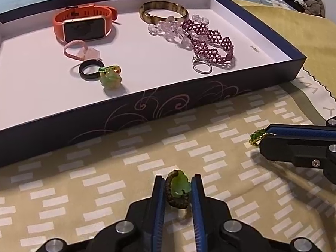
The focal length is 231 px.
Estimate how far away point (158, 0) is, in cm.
27.2
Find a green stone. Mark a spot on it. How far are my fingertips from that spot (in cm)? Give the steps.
Where the fingertips would meet: pixel (176, 184), depth ~ 13.1 cm
Green stone: pixel (179, 189), depth ~ 12.3 cm
Ahead = object depth - fingertip depth = 12.3 - 13.1 = -0.8 cm
Right of the fingertips ~ 0.1 cm
Down from the fingertips ~ 0.1 cm
Total distance = sqrt(ahead**2 + right**2 + down**2) = sqrt((-0.8)**2 + 0.1**2 + 0.1**2) = 0.8 cm
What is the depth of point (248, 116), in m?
0.179
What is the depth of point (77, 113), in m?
0.118
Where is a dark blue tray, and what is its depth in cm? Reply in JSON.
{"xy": [136, 115], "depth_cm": 14.4}
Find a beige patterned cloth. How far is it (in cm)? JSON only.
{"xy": [84, 193], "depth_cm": 11.8}
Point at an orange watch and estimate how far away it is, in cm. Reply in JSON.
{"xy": [82, 25], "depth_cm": 19.1}
